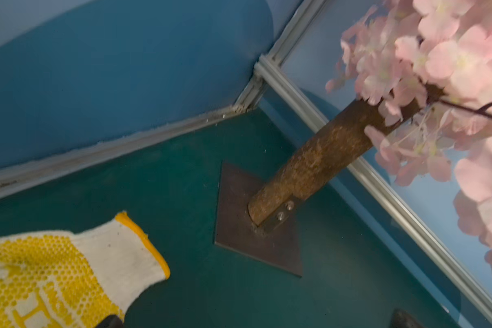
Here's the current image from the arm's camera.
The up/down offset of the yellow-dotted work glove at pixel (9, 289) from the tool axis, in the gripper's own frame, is 6.8cm down.
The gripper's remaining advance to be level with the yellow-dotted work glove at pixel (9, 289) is 6.7cm.
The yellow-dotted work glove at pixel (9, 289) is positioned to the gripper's left.
